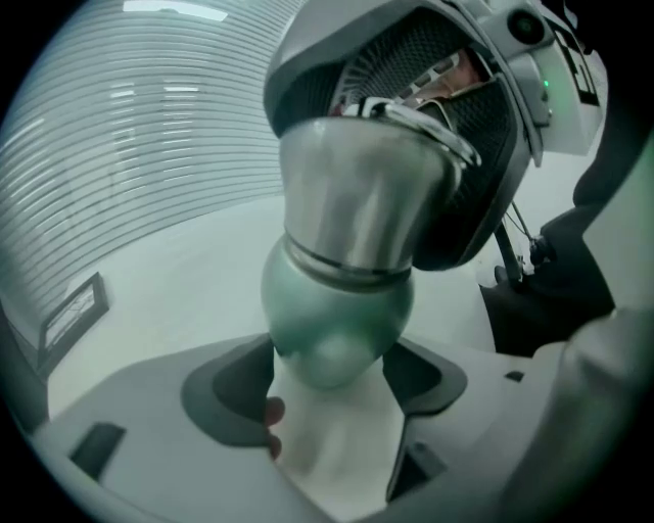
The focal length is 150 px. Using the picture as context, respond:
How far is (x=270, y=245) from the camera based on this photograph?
0.245 metres

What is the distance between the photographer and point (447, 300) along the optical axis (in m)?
0.178

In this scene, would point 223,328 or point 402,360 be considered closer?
point 402,360

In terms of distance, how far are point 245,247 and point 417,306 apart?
26.2cm

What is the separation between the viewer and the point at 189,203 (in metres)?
0.286

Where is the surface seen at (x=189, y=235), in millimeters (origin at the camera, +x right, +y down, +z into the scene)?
(-273, -49, 240)

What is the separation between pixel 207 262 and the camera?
0.622 feet

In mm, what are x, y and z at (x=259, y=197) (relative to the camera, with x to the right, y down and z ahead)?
(-223, -202, 448)

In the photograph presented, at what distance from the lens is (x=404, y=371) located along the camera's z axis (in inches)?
2.39

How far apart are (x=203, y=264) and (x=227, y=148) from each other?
1.046 feet

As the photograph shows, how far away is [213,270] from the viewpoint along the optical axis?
17.8cm

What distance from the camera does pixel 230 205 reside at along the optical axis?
38.0 cm

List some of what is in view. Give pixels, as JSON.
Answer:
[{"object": "travel cup", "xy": [337, 328]}, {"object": "steel lid", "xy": [367, 194]}]

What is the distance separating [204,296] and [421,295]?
265mm

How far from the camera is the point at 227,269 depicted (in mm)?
185

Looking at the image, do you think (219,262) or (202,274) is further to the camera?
(219,262)

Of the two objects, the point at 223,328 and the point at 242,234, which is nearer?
the point at 223,328

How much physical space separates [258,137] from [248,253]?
367mm
